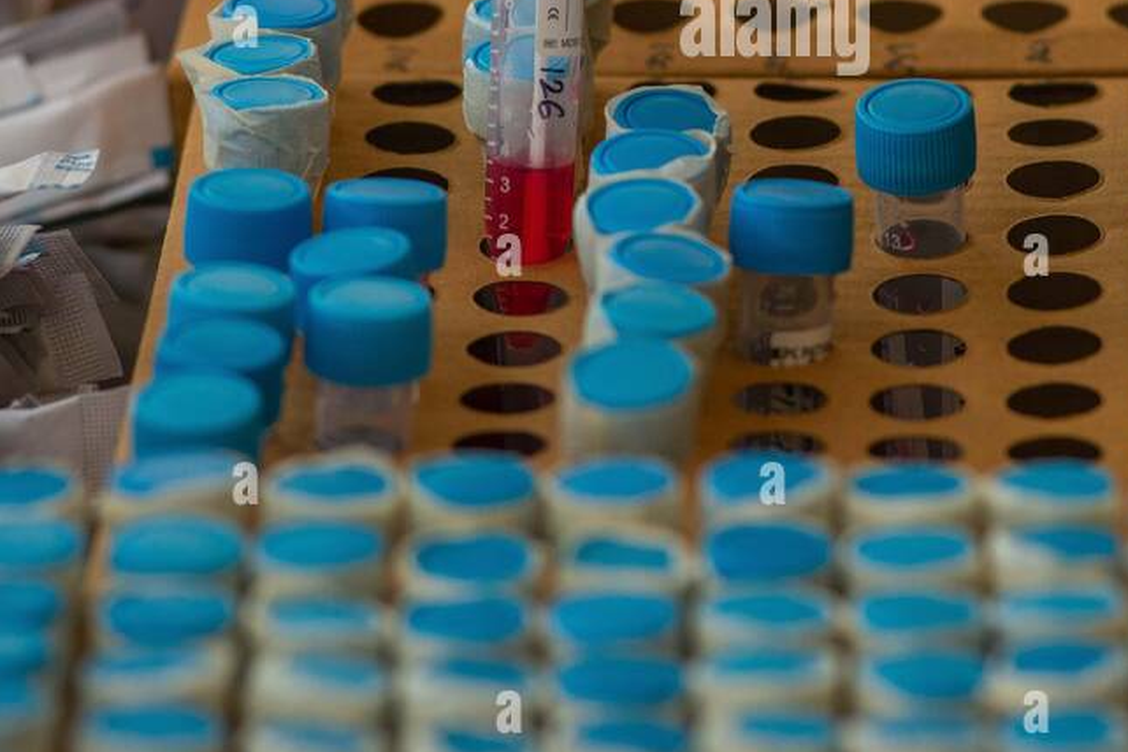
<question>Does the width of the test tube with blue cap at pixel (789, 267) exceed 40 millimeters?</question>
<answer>No.</answer>
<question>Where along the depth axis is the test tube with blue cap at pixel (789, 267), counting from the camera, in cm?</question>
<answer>68.8 centimeters.</answer>
